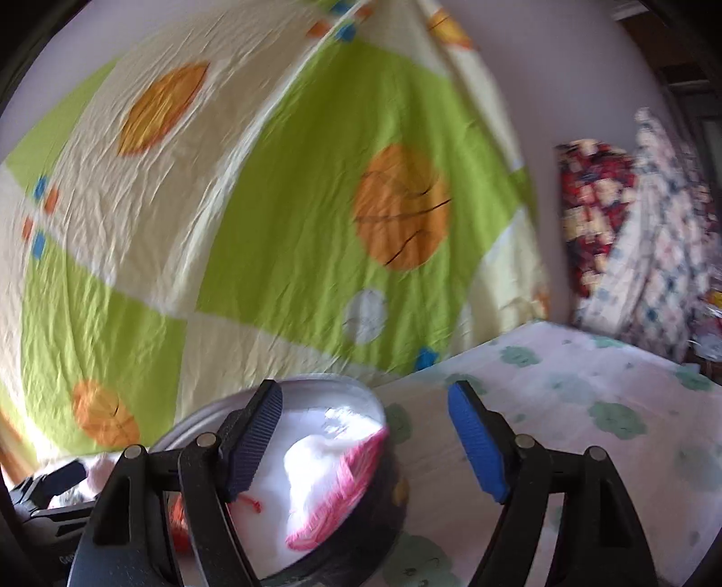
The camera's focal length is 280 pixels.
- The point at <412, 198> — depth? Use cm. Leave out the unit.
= 33.3
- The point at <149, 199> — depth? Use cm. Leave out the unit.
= 24.1
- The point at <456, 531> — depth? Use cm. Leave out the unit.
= 14.1
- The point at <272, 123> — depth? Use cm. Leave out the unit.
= 25.9
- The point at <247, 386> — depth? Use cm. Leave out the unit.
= 34.9
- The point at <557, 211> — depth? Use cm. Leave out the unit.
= 40.9
